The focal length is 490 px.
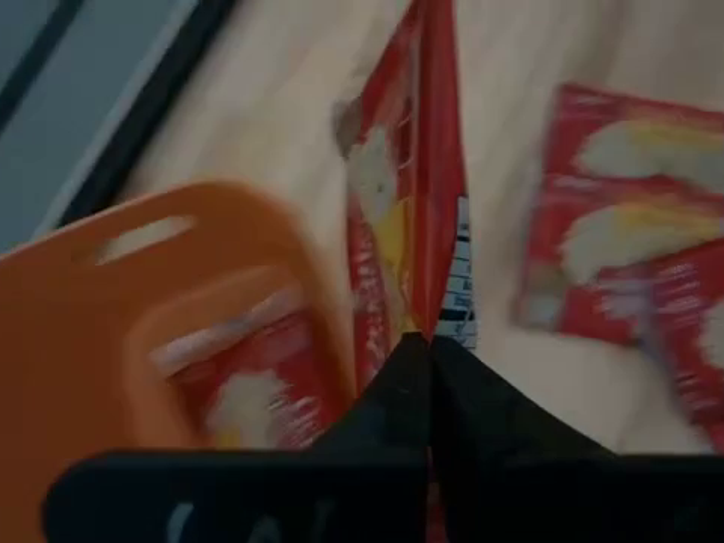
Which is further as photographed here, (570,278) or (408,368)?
(570,278)

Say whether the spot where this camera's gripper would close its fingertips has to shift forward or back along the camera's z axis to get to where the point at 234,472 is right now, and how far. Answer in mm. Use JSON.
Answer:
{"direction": "back", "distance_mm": 74}

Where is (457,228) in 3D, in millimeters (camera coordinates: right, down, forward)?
(22, -10, 109)

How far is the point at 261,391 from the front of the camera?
1.078 feet

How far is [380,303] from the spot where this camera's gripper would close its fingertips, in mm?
33

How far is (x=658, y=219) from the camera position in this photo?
0.316m

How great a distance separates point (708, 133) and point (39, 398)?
45.2cm

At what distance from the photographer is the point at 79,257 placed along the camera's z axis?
0.264 meters

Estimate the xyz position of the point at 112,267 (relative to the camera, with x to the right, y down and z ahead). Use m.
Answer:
(-0.142, -0.002, 0.286)

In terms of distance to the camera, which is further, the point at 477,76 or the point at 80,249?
the point at 477,76

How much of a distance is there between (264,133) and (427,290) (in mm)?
290

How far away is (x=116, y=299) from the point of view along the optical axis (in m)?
0.316

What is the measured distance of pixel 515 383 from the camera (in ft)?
1.037

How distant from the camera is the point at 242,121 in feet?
1.203

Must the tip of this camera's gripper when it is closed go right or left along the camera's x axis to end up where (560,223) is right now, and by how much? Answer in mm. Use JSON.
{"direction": "right", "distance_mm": 120}

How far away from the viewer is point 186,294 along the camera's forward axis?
1.136 feet

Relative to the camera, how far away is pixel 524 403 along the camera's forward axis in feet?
0.235

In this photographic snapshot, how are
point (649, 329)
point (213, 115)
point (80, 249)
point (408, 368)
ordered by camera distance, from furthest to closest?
point (213, 115), point (649, 329), point (80, 249), point (408, 368)

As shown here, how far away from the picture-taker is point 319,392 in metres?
0.323

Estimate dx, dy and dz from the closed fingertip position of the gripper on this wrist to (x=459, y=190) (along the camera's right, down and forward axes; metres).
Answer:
(0.006, -0.038, 0.002)

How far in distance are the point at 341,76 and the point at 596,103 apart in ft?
0.607

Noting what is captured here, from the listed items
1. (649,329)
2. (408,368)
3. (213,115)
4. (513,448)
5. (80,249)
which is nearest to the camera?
(513,448)

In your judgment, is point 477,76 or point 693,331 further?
point 477,76

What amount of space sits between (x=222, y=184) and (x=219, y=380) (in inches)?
5.98

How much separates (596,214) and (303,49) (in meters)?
0.246

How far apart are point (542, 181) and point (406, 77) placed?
240mm

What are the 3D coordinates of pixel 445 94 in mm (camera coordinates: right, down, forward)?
(19, -40, 111)
